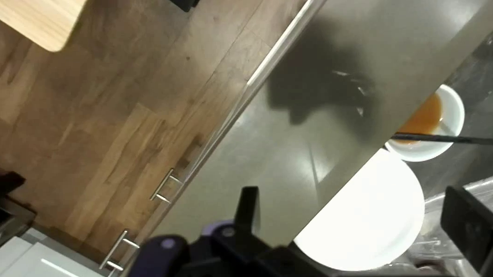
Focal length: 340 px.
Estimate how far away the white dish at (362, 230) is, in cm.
40.5
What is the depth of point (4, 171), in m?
1.29
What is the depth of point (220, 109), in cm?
119.8
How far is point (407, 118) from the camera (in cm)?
23.6
